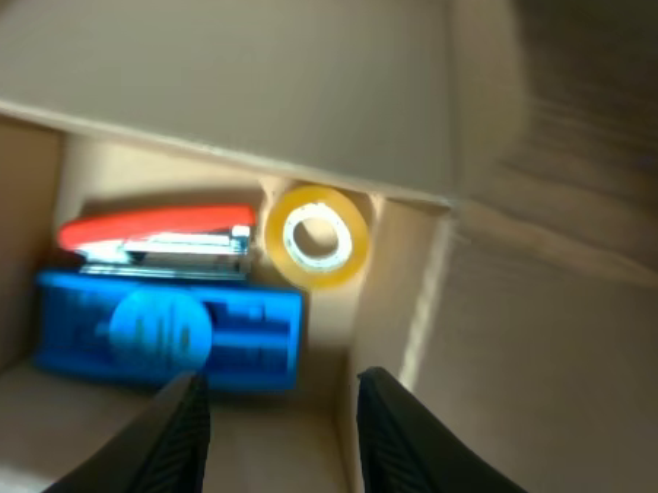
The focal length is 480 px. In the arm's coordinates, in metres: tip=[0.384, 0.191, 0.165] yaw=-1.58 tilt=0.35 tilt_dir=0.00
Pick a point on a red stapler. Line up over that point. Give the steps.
Red stapler: pixel (183, 241)
Going straight down, the gripper lands at: (282, 271)
Error right in the picture ≈ -0.054 m
Error up in the picture ≈ 0.017 m
Picture right, in the arm's axes = (cos(yaw), sin(yaw)) = (cos(-1.58), sin(-1.58)) = (-0.009, -1.000)
Picture up, in the arm's axes = (-sin(yaw), cos(yaw)) = (1.000, -0.009)
Move = error right × picture right + error up × picture up = -0.054 × (-0.009, -1.000) + 0.017 × (1.000, -0.009) = (0.017, 0.054) m
New position = tip + move = (0.384, 0.191) + (0.017, 0.054) = (0.401, 0.245) m
Distance to move = √(0.017² + 0.054²) = 0.057 m
Lined up to begin with (within 0.02 m)? 0.057 ≥ 0.02, so no
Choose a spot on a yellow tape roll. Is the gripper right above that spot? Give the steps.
Yellow tape roll: pixel (311, 202)
Going straight down, the gripper lands at: (282, 271)
Error right in the picture ≈ 0.015 m
Error up in the picture ≈ 0.038 m
Picture right, in the arm's axes = (cos(yaw), sin(yaw)) = (cos(-1.58), sin(-1.58)) = (-0.009, -1.000)
Picture up, in the arm's axes = (-sin(yaw), cos(yaw)) = (1.000, -0.009)
Move = error right × picture right + error up × picture up = 0.015 × (-0.009, -1.000) + 0.038 × (1.000, -0.009) = (0.038, -0.015) m
New position = tip + move = (0.384, 0.191) + (0.038, -0.015) = (0.422, 0.176) m
Distance to move = √(0.038² + (-0.015)²) = 0.041 m
Lined up (within 0.02 m)? 0.041 ≥ 0.02, so no
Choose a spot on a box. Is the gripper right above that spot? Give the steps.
Box: pixel (149, 86)
Going straight down, the gripper lands at: (282, 271)
Error right in the picture ≈ -0.052 m
Error up in the picture ≈ 0.083 m
Picture right, in the arm's axes = (cos(yaw), sin(yaw)) = (cos(-1.58), sin(-1.58)) = (-0.009, -1.000)
Picture up, in the arm's axes = (-sin(yaw), cos(yaw)) = (1.000, -0.009)
Move = error right × picture right + error up × picture up = -0.052 × (-0.009, -1.000) + 0.083 × (1.000, -0.009) = (0.083, 0.051) m
New position = tip + move = (0.384, 0.191) + (0.083, 0.051) = (0.467, 0.242) m
Distance to move = √(0.083² + 0.051²) = 0.097 m
Lined up (within 0.02 m)? 0.097 ≥ 0.02, so no
